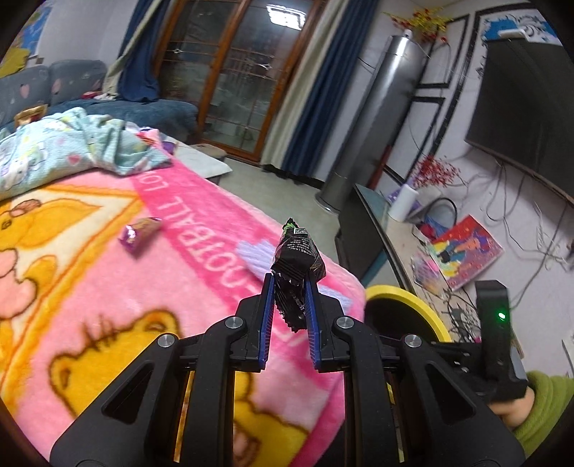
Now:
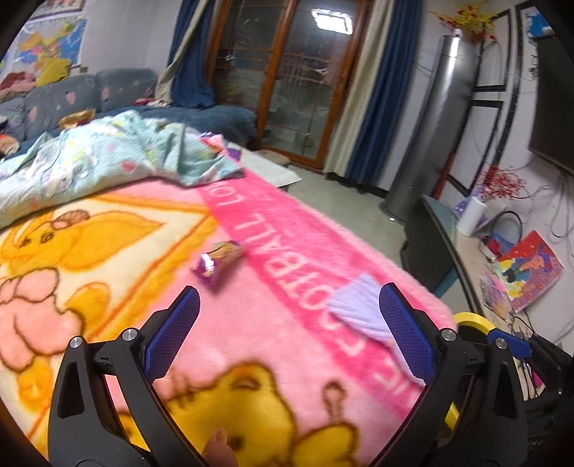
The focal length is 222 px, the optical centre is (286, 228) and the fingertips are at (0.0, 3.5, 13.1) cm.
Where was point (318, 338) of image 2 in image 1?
[217, 293]
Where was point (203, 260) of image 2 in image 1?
[127, 230]
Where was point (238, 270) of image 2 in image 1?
[156, 240]
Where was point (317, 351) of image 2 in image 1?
[215, 303]
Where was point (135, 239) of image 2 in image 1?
[78, 219]
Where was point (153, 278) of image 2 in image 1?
[90, 249]
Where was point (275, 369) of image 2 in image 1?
[179, 315]
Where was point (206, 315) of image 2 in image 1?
[128, 274]
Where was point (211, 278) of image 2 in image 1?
[132, 244]
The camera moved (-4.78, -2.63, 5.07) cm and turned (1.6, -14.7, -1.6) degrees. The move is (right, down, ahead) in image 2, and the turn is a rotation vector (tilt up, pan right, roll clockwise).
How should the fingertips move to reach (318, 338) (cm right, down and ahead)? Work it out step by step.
Same point in image 1: (217, 293)
Lens distortion: too large to triangulate
Depth ≈ 18.8 cm
Right of the camera ≈ 2.9 cm
Down from the camera ≈ 10.3 cm
Offset = (right, down, depth) − fingertips = (2.9, 10.3, 18.8) − (0.0, 3.5, 13.1) = (2.9, 6.8, 5.7) cm
Between the fingers? no
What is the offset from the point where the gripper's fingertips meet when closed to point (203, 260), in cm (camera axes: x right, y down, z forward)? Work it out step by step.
Same point in image 1: (127, 230)
Lens distortion: too large to triangulate
Depth ≈ 20.5 cm
Right of the camera ≈ -8.2 cm
Down from the camera ≈ 3.1 cm
Offset = (right, down, depth) − fingertips = (-8.2, 3.1, 20.5) − (0.0, 3.5, 13.1) = (-8.2, -0.4, 7.4) cm
Between the fingers? no
